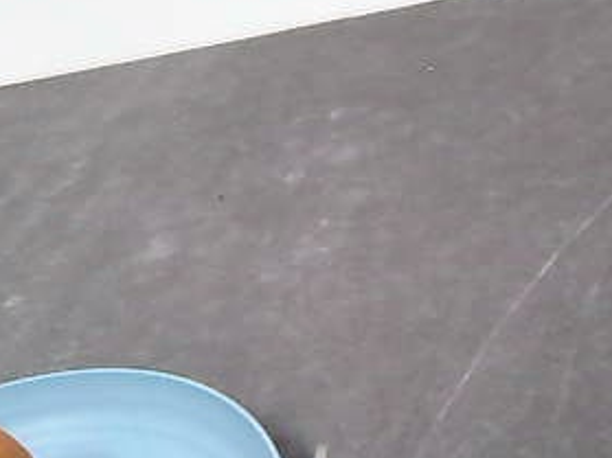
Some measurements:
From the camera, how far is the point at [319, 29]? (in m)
0.761 m
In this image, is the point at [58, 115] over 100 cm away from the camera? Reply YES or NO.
NO
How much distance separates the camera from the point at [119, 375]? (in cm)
35.8 cm
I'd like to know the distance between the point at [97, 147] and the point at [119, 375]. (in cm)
31.7 cm
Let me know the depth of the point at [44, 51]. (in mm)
823 mm
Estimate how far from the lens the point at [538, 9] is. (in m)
0.680 m
